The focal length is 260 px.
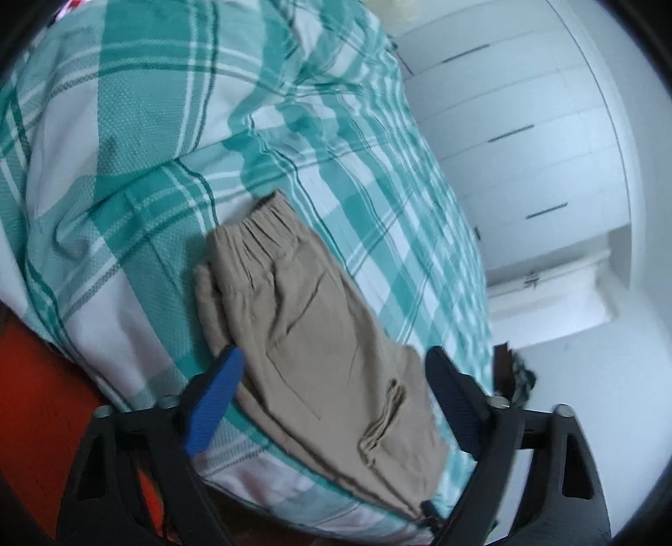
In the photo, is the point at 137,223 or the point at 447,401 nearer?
the point at 447,401

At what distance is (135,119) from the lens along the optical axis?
0.10 meters

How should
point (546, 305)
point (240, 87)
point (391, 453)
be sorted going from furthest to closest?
point (546, 305)
point (391, 453)
point (240, 87)

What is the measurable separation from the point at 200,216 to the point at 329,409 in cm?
20.4

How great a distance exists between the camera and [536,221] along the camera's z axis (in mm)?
1798

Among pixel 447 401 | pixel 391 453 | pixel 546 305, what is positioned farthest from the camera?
pixel 546 305

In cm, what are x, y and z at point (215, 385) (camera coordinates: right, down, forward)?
(-4.2, 3.9, 8.1)

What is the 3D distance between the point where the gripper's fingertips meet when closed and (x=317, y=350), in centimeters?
12.0

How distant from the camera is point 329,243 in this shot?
0.35m

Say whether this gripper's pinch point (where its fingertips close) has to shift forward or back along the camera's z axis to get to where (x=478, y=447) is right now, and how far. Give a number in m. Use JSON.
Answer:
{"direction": "back", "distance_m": 0.073}

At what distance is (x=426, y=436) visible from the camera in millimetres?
396

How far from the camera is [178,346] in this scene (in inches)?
5.73

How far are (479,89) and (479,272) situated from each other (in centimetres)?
150.3

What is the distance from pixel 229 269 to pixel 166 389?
3.84 inches

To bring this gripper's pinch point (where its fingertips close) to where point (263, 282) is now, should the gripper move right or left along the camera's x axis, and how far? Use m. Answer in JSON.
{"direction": "left", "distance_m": 0.053}

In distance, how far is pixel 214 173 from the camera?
0.20m

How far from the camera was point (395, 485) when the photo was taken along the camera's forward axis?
0.27 m

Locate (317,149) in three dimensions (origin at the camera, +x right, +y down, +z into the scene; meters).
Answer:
(-0.025, -0.216, 0.398)

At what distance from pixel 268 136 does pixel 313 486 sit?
1.388 feet

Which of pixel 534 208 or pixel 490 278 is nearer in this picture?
pixel 534 208

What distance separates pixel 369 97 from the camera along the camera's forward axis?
698 mm

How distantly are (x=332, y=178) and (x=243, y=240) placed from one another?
26.5 cm

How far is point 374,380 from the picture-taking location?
319mm

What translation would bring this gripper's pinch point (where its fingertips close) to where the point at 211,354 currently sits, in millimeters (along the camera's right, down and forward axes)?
(-81, 17, 27)

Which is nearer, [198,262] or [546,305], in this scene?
[198,262]

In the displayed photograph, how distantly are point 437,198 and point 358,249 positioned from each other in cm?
80.3

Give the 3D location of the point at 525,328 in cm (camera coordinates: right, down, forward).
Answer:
(229.5, 59.6, 241.6)
